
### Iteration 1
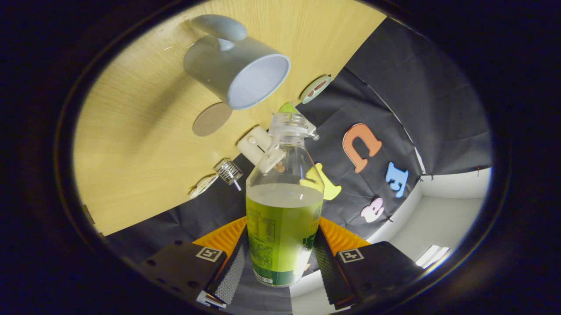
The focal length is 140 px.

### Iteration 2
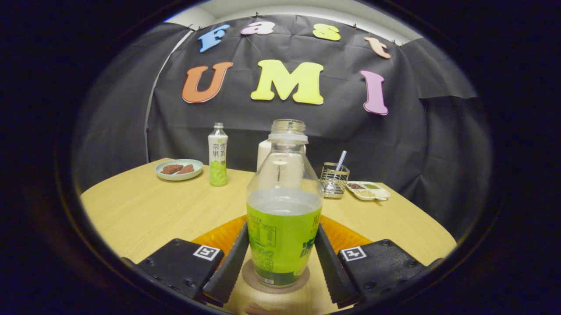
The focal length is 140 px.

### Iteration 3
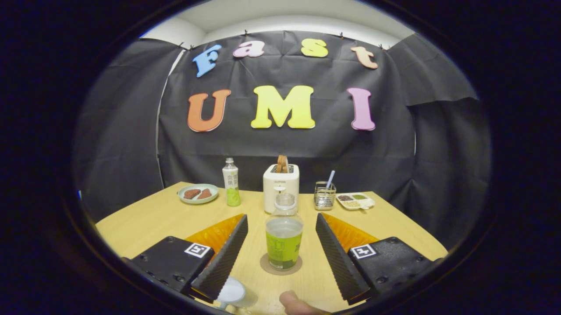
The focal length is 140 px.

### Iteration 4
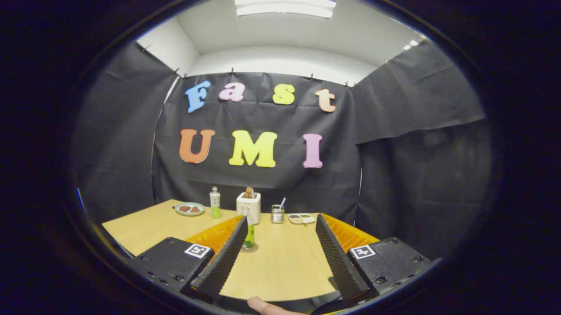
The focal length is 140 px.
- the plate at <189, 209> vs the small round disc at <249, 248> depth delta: 26 centimetres
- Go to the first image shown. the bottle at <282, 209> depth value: 8 centimetres
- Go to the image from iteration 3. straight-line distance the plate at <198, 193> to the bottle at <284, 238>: 56 centimetres
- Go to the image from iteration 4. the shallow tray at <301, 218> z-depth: 79 centimetres
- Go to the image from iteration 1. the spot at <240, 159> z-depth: 76 centimetres
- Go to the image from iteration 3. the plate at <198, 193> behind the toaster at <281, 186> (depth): 11 centimetres
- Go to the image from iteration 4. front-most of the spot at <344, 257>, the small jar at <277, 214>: The spot at <344, 257>
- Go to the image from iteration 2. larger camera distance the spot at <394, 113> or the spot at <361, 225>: The spot at <394, 113>
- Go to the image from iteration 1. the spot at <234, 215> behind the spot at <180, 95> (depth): 66 centimetres
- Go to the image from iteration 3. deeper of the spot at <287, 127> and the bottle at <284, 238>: The spot at <287, 127>
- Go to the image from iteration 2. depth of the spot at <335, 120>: 59 centimetres
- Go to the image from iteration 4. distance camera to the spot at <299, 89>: 113 centimetres
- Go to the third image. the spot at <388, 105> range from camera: 63 centimetres
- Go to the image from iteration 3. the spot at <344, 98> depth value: 68 centimetres
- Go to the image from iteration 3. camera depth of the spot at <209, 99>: 72 centimetres
